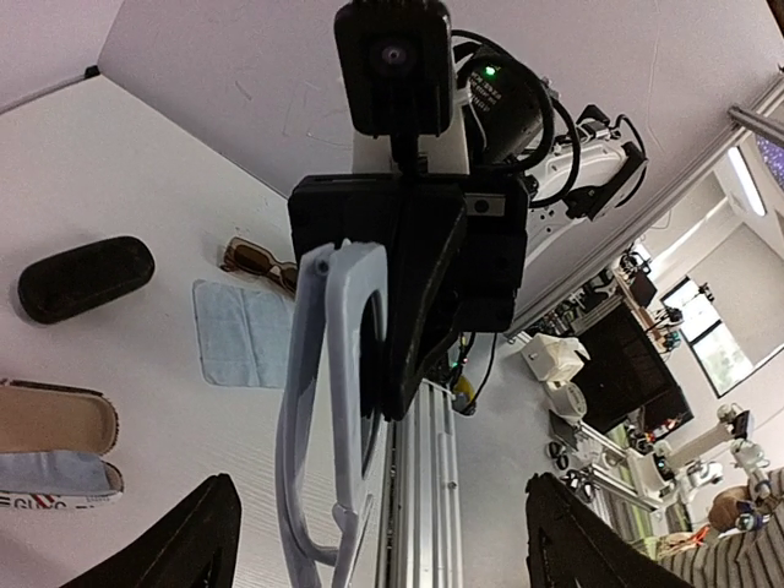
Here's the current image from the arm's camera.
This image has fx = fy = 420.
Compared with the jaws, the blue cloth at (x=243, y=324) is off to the left.
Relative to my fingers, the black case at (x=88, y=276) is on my left.
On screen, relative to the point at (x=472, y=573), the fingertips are higher.
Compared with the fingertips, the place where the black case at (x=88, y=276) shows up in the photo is higher.
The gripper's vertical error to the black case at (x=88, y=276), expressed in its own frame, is 0.049 metres down.
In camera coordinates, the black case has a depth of 0.343 metres.
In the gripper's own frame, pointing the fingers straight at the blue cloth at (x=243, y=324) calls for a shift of 0.168 metres left and 0.161 metres down.
